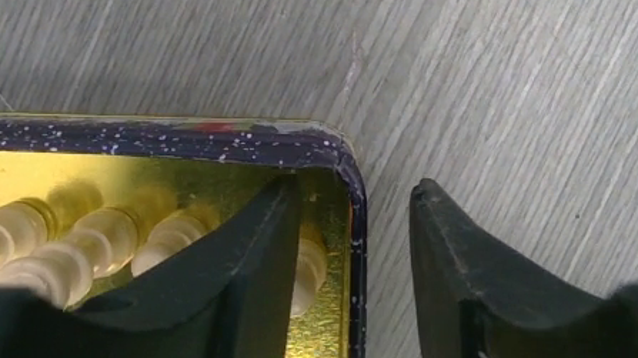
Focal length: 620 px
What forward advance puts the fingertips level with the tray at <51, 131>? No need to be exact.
about 2 centimetres
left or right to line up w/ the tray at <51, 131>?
left
